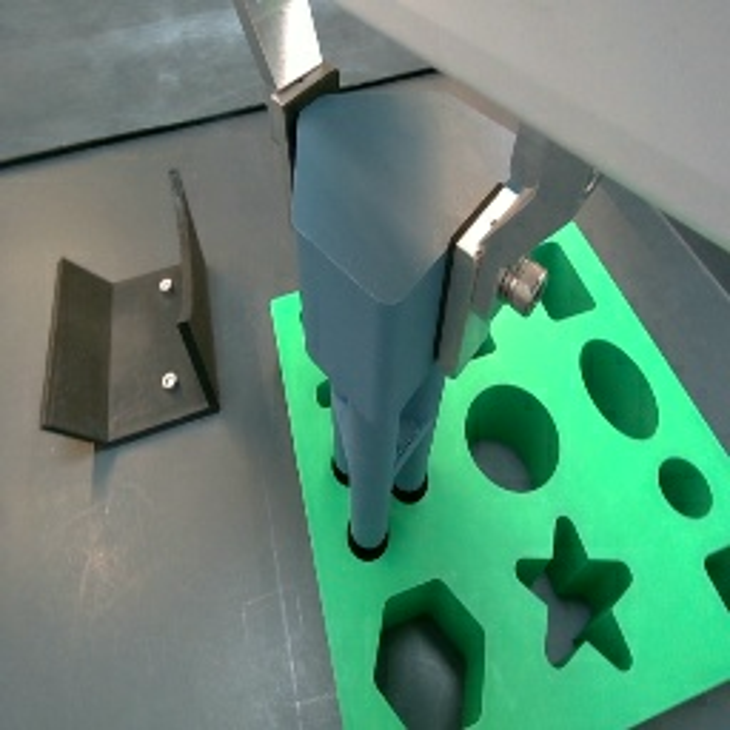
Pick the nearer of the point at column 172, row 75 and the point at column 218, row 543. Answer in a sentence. Comparing how far the point at column 172, row 75 and the point at column 218, row 543 are from the camera, the nearer is the point at column 218, row 543.
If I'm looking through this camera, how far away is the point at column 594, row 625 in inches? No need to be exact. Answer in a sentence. The camera is separated from the point at column 594, row 625 by 9 in.
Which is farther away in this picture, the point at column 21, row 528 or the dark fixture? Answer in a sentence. Between the point at column 21, row 528 and the dark fixture, the one lying at greater depth is the dark fixture.
